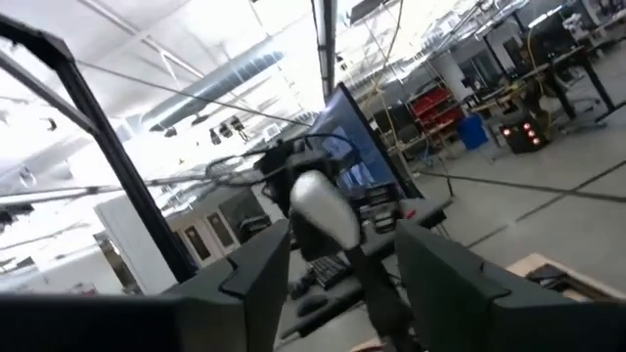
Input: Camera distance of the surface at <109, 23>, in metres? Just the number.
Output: 2.57
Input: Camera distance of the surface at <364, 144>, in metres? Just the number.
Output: 1.09
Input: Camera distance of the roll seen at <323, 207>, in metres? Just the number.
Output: 0.32
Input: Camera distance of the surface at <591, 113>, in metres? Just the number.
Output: 4.20
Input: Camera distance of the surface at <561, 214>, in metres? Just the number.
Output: 2.64
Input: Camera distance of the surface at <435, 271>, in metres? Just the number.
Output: 0.08
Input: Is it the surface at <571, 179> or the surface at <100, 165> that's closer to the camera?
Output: surface at <571, 179>
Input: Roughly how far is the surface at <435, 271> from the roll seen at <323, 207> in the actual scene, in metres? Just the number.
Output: 0.24
